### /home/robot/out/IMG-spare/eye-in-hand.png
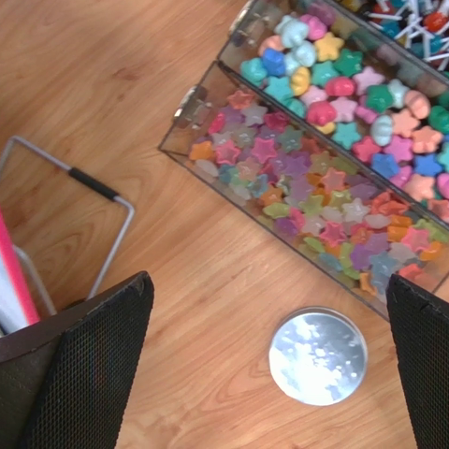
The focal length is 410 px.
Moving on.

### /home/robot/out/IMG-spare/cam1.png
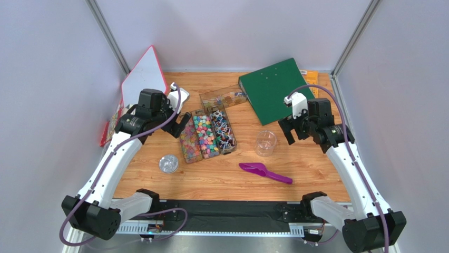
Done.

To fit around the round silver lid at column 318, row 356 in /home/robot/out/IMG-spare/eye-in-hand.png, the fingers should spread 8.6 cm.
